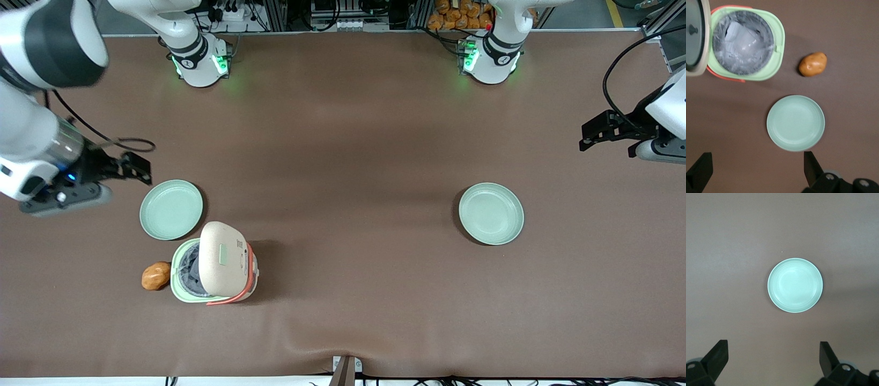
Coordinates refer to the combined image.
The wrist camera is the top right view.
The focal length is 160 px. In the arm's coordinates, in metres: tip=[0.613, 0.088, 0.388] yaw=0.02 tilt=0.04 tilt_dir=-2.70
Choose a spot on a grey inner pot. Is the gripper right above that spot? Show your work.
Grey inner pot: at (744, 42)
Spot straight below the gripper: (771, 96)
Offset right in the image ≈ -0.051 m
Offset up in the image ≈ 0.145 m
Image right, in the arm's axes = (cos(yaw), sin(yaw)) = (cos(0.02), sin(0.02)) = (1.000, 0.020)
Image up, in the arm's axes = (-sin(yaw), cos(yaw)) = (-0.020, 1.000)
Move = offset right × image right + offset up × image up = -0.051 × (1.000, 0.020) + 0.145 × (-0.020, 1.000) = (-0.054, 0.144) m
New position = tip + move = (0.613, 0.088) + (-0.054, 0.144) = (0.559, 0.232) m
Length of the move = √((-0.054)² + 0.144²) = 0.154 m
Lined up (within 0.02 m)? 0.154 ≥ 0.02, so no
